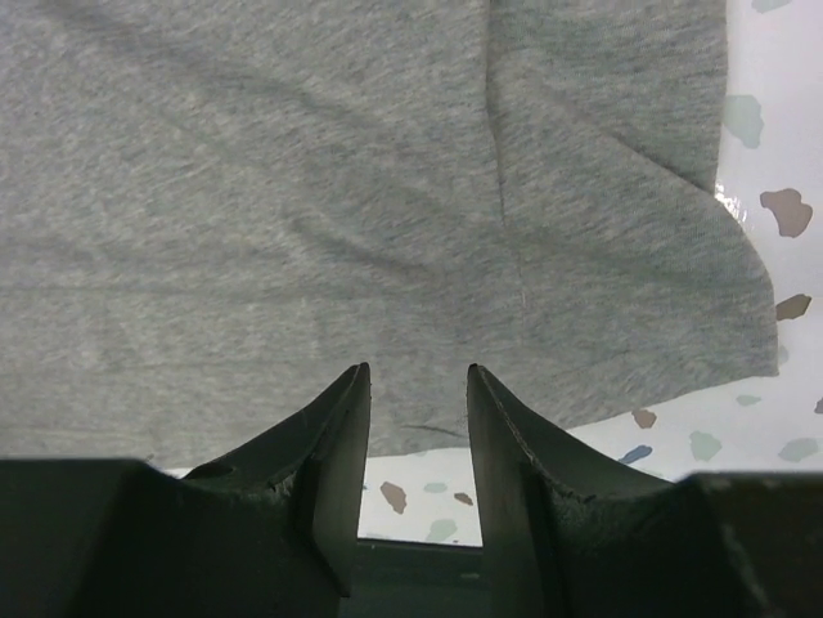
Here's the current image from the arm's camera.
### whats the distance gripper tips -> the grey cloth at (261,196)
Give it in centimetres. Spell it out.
eleven centimetres

